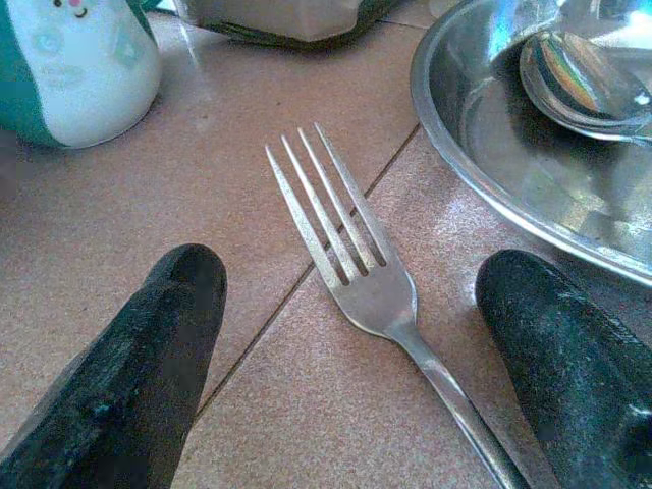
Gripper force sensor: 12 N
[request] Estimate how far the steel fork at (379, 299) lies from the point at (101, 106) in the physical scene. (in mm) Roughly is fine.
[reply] 132
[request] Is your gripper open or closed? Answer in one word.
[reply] Open
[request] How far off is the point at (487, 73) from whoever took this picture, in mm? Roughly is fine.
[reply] 143
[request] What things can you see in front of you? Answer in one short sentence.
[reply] I can see a fork on a tiled surface, a metal bowl with spoons in it, a green and white object with a face, and part of a grey object at the back.
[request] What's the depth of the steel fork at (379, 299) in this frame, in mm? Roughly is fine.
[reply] 113
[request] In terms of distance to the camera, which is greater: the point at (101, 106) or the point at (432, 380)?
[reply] point at (101, 106)
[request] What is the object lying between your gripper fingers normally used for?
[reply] Picking up and eating food
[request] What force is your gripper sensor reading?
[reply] 12 N
